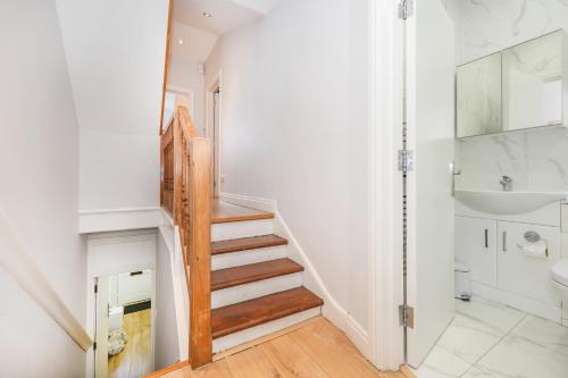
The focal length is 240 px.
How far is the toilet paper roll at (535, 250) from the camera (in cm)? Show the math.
Opposite edges: (518, 246), (547, 245)
Physical span ≈ 20.3 cm
Apparent span = √((547 − 518)² + (246 − 245)²) = 29 px
Depth = focal length × physical span / apparent span = 240 × 20.3 / 29 = 168.0 cm
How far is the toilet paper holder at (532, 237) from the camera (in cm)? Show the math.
Opposite edges: (523, 237), (540, 237)
Physical span ≈ 12.7 cm
Apparent span = 540 − 523 = 17 px
Depth = focal length × physical span / apparent span = 240 × 12.7 / 17 = 179.3 cm
